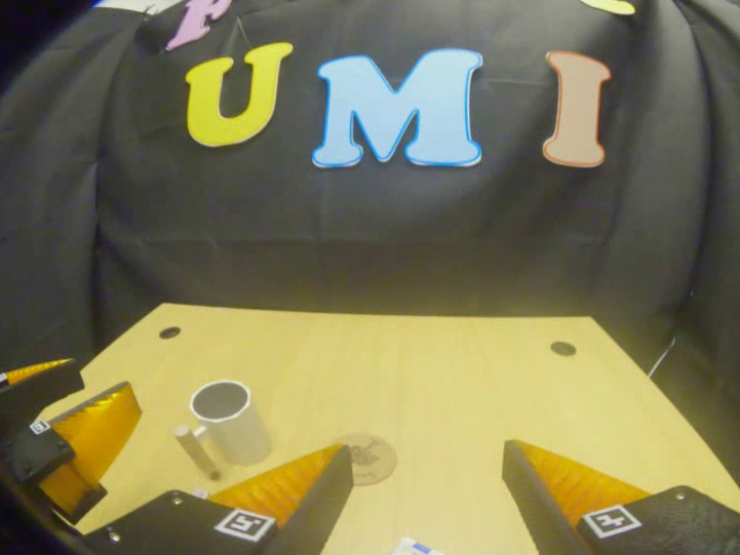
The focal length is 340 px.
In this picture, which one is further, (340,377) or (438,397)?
(340,377)

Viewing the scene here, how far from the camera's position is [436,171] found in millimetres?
634

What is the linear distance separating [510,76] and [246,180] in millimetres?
634

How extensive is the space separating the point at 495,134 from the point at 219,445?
0.745 metres

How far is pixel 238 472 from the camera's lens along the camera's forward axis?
321 mm

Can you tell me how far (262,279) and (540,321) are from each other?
670mm

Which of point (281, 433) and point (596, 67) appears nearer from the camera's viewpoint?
point (281, 433)

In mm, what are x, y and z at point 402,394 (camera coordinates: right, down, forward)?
(46, 203, 477)

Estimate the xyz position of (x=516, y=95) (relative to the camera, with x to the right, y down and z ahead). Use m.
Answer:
(0.281, -0.440, 0.543)

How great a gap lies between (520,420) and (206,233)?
805mm

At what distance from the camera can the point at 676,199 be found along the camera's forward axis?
0.483 m

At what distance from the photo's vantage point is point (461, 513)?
259 millimetres

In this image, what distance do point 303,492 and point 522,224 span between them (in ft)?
2.214

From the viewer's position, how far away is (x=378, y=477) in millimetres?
321

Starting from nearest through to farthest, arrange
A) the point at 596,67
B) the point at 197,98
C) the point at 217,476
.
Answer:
the point at 217,476 → the point at 596,67 → the point at 197,98

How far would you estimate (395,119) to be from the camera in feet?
2.013

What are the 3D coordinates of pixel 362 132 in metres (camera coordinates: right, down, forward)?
(-0.027, -0.344, 0.637)

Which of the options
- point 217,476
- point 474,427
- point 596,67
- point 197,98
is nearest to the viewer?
point 217,476

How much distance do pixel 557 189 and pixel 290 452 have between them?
71.7 cm

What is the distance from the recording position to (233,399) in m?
0.358

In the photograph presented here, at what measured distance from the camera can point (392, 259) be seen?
711mm

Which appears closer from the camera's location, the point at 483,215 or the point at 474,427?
the point at 474,427

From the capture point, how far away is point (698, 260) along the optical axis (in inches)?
19.25
